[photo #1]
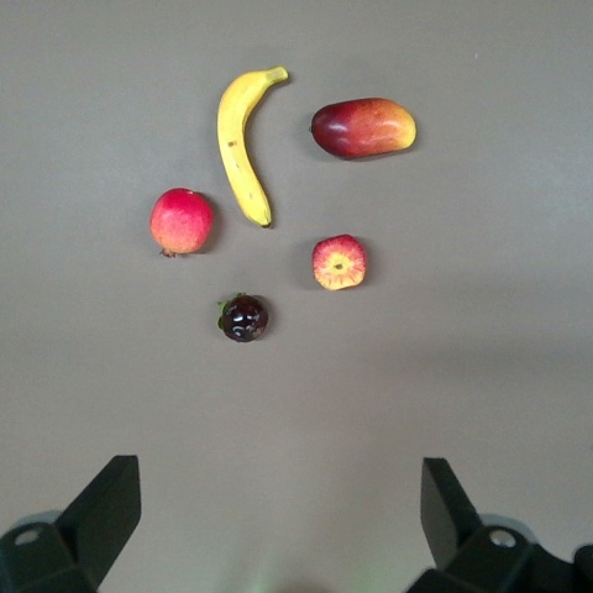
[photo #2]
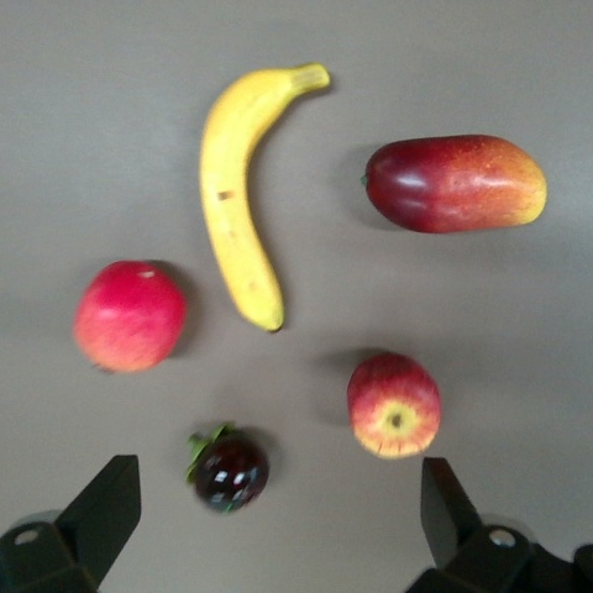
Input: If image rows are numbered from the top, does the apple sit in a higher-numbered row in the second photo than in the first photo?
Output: yes
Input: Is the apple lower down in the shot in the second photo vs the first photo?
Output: yes
